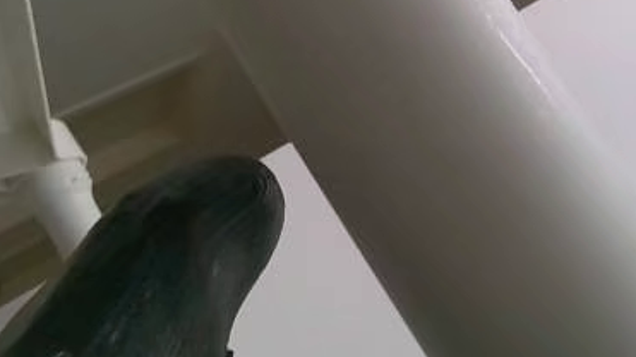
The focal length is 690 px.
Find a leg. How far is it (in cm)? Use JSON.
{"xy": [436, 129], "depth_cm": 7.7}
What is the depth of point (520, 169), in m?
0.076
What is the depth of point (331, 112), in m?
0.081
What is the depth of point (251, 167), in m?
0.084
